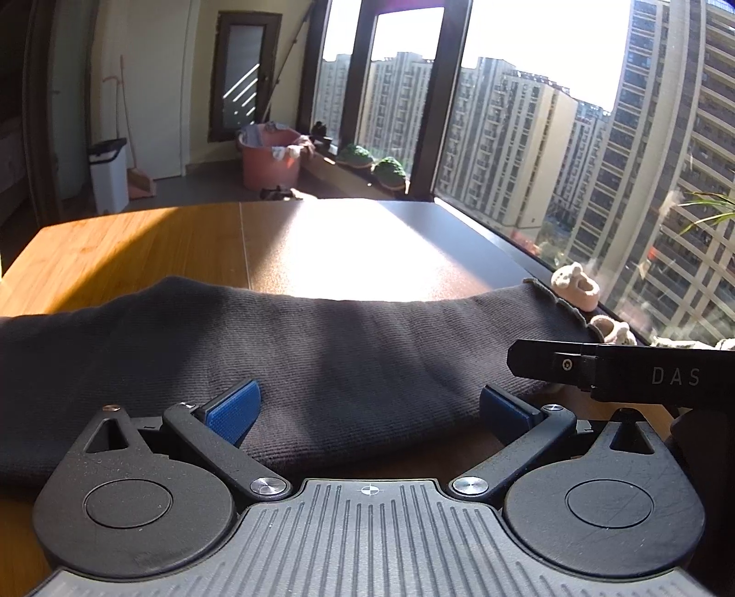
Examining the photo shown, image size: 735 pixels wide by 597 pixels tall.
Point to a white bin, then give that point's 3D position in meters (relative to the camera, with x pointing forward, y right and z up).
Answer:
[107,172], at (1.297, -1.351, 0.673)

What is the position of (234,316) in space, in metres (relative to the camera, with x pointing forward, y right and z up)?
(0.179, -0.074, -0.007)

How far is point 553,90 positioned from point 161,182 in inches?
89.93

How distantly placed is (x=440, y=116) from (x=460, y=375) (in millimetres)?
1322

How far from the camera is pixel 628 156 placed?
0.766m

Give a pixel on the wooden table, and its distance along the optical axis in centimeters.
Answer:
[137, 243], 26.6 centimeters

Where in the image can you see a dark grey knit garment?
(321, 348)

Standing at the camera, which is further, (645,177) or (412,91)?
(412,91)

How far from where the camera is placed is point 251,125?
1959 millimetres

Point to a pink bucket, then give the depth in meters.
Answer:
(268, 157), 1.715 meters

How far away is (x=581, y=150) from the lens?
88.4 centimetres

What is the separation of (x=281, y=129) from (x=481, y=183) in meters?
1.452

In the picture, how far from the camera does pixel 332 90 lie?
195.3 cm

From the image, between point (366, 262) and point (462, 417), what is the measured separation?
162 millimetres

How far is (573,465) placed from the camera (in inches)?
2.37

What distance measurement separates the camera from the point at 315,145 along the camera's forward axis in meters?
2.050

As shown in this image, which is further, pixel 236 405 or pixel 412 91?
pixel 412 91

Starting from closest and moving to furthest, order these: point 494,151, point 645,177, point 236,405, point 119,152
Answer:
1. point 236,405
2. point 645,177
3. point 494,151
4. point 119,152

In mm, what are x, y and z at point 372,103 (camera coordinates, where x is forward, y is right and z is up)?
(1626, 16, 1065)

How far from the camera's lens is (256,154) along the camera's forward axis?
68.08 inches

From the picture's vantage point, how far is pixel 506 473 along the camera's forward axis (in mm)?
66
